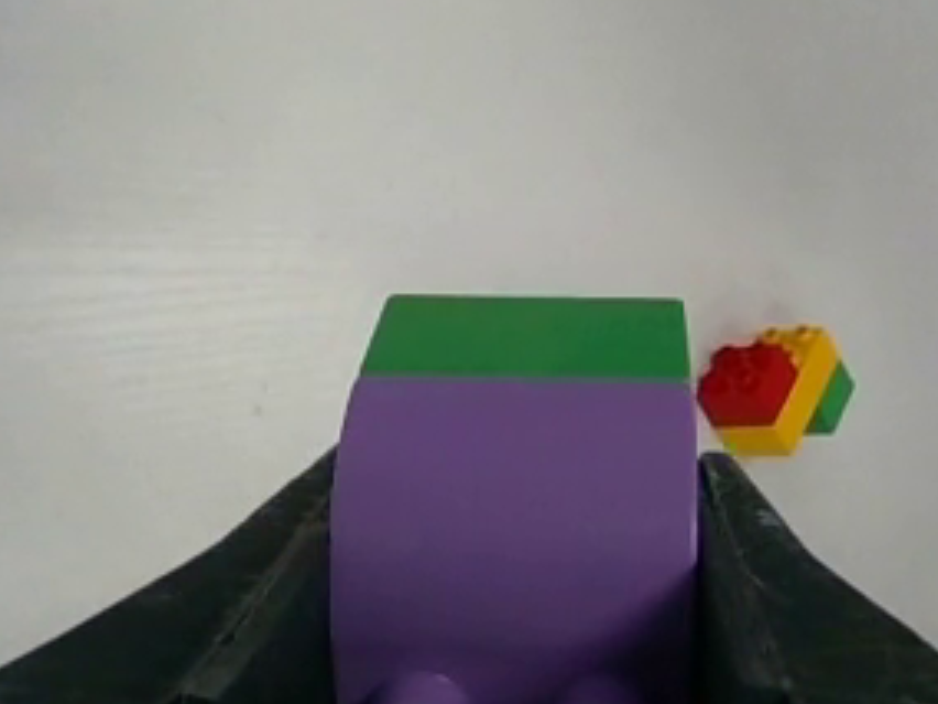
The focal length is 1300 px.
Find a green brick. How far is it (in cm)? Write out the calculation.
Location: (434, 335)
Edges: (375, 332), (686, 343)
Apparent size = sqrt((686 - 375)**2 + (343 - 332)**2) = 311 px
Actual size ~ 3.0 cm
Depth = focal length * actual size / apparent size = 1300 * 3.0 / 311 = 12.5 cm
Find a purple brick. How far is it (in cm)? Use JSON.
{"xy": [516, 517], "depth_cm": 10.7}
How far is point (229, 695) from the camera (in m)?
0.084
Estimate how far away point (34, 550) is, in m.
0.332
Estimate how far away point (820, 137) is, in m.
0.651
